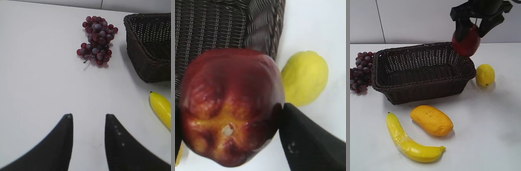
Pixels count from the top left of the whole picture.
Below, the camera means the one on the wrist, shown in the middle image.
grip width for the apple located at x=231, y=105:
2.2 inches
